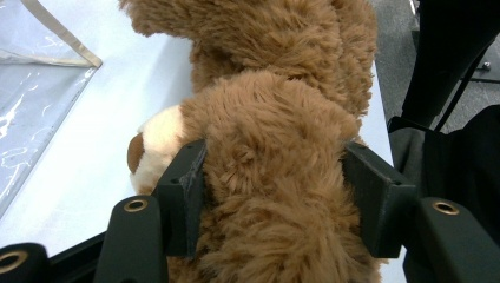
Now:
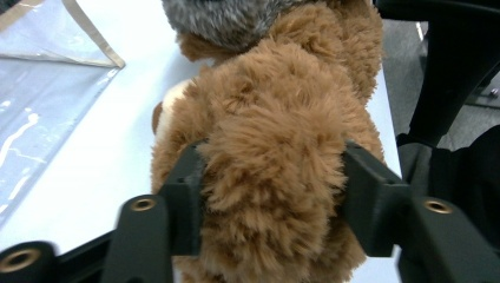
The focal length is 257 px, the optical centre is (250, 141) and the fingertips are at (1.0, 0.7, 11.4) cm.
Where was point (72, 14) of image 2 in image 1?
[35, 14]
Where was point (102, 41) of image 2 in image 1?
[73, 40]
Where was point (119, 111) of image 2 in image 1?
[100, 114]
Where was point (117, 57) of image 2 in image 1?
[92, 55]
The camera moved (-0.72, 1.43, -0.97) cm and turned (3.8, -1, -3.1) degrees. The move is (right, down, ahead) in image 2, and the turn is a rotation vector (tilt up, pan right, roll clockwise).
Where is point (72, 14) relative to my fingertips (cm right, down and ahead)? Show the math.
In image 1: (35, 14)
Lens distortion: small
With the camera's turn undone = (35, 14) rotated by (-3.8, 1, 3.1) degrees = (55, 25)
Shift in x = 55 - 72 = -17 px
Pixels from centre = 55 - 250 = -195 px
Depth = (focal length * move right - pixels from centre * move ahead) / shift = (257 * (-0.72) - (-195) * (-0.97)) / (-17) = (-185.04 - 189.15) / (-17) = -374.19 / (-17) = 22.0 cm
Right of the camera ≈ -15.4 cm
Down from the camera ≈ -11.0 cm
Offset = (right, down, depth) - fingertips = (-15.4, -11.0, 22.0) - (1.0, 0.7, 11.4) = (-16.4, -11.7, 10.6) cm
If I closed now, would that point be between the fingertips? no
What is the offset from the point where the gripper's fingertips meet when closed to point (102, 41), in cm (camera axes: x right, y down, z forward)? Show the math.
In image 1: (73, 40)
Lens distortion: small
With the camera's turn undone = (73, 40) rotated by (-3.8, 1, 3.1) degrees = (89, 51)
Shift in x = 89 - 102 = -13 px
Pixels from centre = 89 - 250 = -161 px
Depth = (focal length * move right - pixels from centre * move ahead) / shift = (257 * (-0.72) - (-161) * (-0.97)) / (-13) = (-185.04 - 156.17) / (-13) = -341.21 / (-13) = 26.2 cm
Right of the camera ≈ -15.3 cm
Down from the camera ≈ -10.3 cm
Offset = (right, down, depth) - fingertips = (-15.3, -10.3, 26.2) - (1.0, 0.7, 11.4) = (-16.3, -11.0, 14.8) cm
If I closed now, would that point be between the fingertips? no
